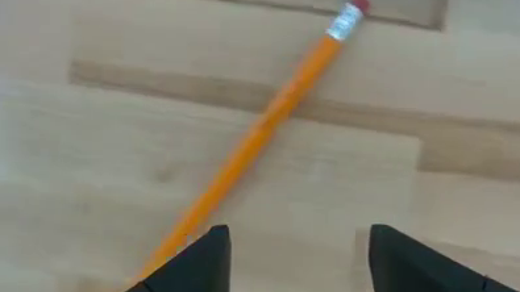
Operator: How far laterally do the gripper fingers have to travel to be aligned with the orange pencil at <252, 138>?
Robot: 0.8 inches left.
